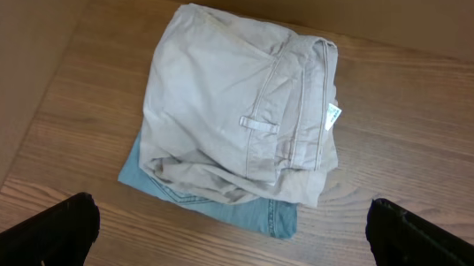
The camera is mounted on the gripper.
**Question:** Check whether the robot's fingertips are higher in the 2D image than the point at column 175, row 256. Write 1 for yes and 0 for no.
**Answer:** 1.

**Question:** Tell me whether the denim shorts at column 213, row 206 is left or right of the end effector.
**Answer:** Left.

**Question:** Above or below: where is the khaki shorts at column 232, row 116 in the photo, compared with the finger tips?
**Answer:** Above.

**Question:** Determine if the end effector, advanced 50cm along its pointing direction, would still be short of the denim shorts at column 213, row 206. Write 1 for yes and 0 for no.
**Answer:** 0

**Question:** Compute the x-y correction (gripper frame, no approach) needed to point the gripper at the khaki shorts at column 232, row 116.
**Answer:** Left by 2mm, down by 114mm.

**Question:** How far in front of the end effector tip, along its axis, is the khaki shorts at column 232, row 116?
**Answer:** 283mm.

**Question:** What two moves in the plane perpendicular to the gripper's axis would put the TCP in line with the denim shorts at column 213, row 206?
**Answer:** Left by 27mm, down by 226mm.

